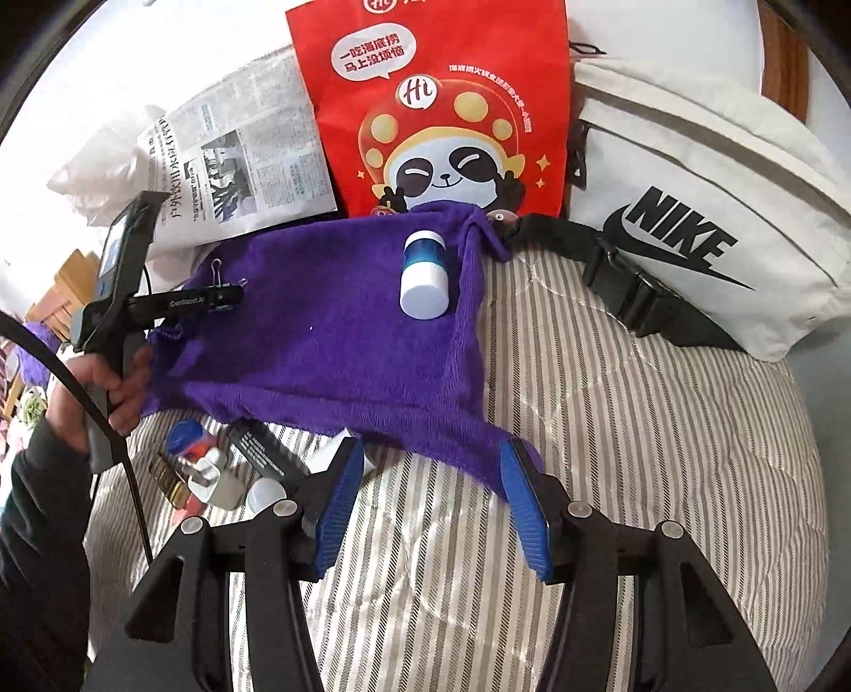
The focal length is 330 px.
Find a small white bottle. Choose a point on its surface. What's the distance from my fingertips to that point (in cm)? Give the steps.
Where the fingertips would meet: pixel (434, 452), depth ≈ 12.9 cm
Small white bottle: pixel (424, 298), depth ≈ 23.2 cm
Forward = object depth − fingertip depth = 23.2 − 12.9 = 10.3 cm
Right of the fingertips ≈ -0.7 cm
Down from the fingertips ≈ -8.2 cm
Total distance = √(forward² + right² + down²) = √(10.3² + (-0.7)² + (-8.2)²) = 13.2 cm
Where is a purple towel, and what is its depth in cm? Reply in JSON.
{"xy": [320, 349], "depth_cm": 24.8}
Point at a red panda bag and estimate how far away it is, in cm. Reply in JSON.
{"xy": [435, 99], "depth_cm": 20.8}
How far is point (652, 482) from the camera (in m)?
0.15
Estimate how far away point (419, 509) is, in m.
0.17
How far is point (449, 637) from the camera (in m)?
0.12
